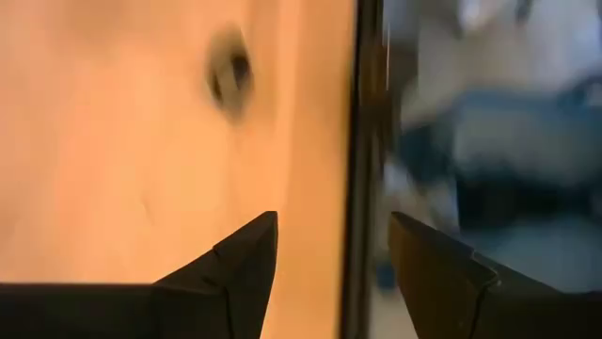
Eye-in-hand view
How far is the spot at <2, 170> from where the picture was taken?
20.4 cm
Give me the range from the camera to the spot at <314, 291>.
23.6 cm
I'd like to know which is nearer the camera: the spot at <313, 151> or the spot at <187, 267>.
the spot at <187, 267>
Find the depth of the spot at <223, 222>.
23.0 cm
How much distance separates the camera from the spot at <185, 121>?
23.7 cm
